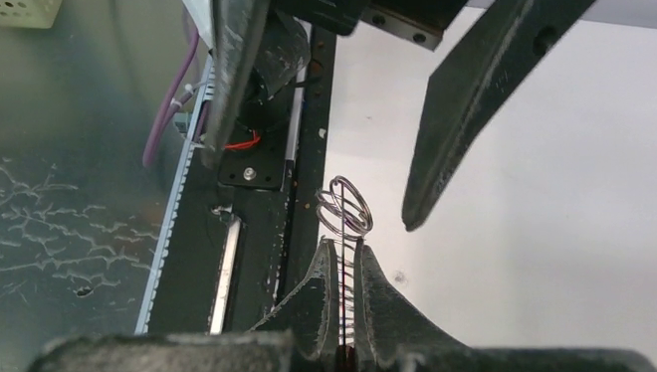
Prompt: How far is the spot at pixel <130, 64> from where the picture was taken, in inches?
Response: approx. 22.3 inches

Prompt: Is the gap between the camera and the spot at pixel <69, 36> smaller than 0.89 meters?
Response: yes

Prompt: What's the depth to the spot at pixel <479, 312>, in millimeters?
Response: approx. 432 millimeters

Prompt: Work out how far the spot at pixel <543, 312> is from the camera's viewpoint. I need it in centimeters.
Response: approx. 43.4 centimeters

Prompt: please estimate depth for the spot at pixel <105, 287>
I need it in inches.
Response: approx. 16.8 inches

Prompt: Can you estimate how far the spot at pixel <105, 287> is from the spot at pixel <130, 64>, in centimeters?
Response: approx. 29.2 centimeters

